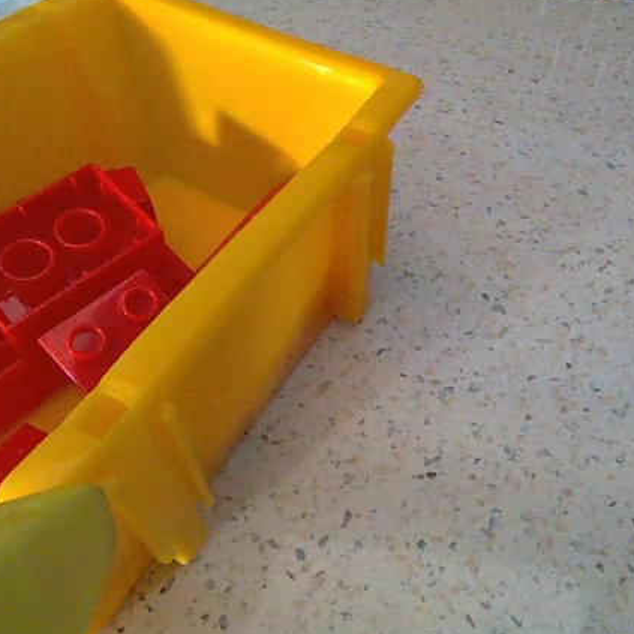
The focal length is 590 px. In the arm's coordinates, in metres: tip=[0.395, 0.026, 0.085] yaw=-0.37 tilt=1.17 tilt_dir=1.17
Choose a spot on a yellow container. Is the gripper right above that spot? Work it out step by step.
Yellow container: pixel (116, 72)
Going straight down, the gripper lands at: (376, 622)
Error right in the picture ≈ -0.092 m
Error up in the picture ≈ 0.149 m
Picture right, in the arm's axes = (cos(yaw), sin(yaw)) = (cos(-0.37), sin(-0.37)) = (0.932, -0.362)
Picture up, in the arm's axes = (-sin(yaw), cos(yaw)) = (0.362, 0.932)
Move = error right × picture right + error up × picture up = -0.092 × (0.932, -0.362) + 0.149 × (0.362, 0.932) = (-0.032, 0.172) m
Goal = tip + move = (0.395, 0.026) + (-0.032, 0.172) = (0.363, 0.198) m
Length of the move = √((-0.032)² + 0.172²) = 0.175 m
Lined up (within 0.02 m)? 0.175 ≥ 0.02, so no
